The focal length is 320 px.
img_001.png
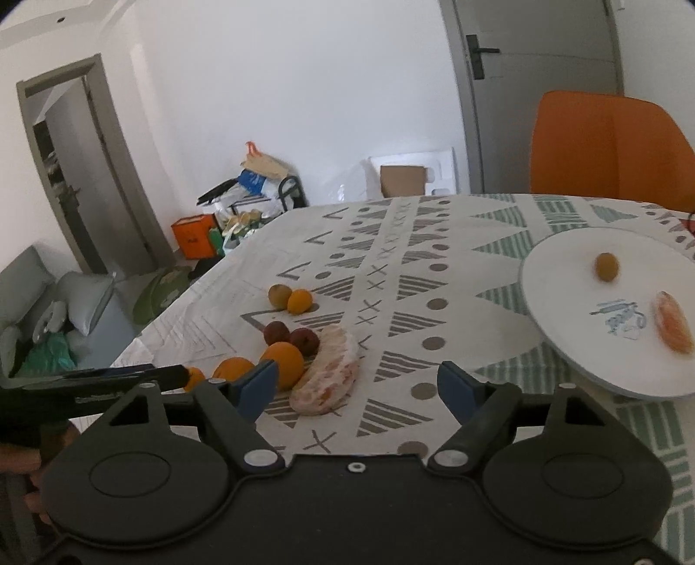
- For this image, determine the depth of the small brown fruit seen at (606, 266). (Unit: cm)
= 24.0
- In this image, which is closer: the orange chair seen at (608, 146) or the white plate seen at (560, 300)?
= white plate
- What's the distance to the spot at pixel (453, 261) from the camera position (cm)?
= 33.2
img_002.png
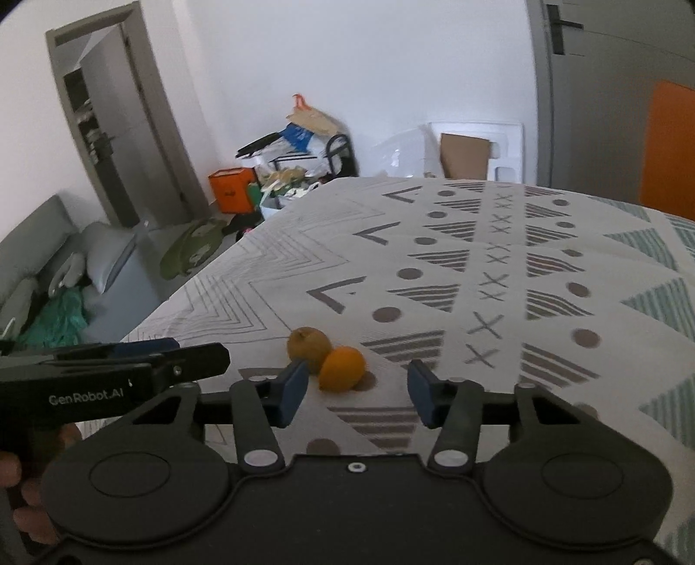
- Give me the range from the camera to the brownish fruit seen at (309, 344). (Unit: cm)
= 18.7
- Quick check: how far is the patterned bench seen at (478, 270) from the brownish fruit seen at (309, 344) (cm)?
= 13.3
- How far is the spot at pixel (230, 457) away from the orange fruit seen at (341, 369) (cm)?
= 8.3
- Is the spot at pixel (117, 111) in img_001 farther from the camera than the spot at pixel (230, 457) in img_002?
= yes
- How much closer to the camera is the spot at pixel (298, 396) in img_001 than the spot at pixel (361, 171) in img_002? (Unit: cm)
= 159.2
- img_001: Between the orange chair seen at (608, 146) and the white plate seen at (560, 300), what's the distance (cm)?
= 58.8
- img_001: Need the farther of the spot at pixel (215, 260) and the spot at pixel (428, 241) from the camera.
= spot at pixel (215, 260)
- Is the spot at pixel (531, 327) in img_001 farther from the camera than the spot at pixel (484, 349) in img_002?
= yes
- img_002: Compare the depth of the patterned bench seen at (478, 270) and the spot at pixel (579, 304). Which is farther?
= patterned bench seen at (478, 270)
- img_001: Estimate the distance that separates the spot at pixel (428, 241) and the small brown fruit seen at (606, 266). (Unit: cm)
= 20.7
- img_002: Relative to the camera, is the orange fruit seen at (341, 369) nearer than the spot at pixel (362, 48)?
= yes
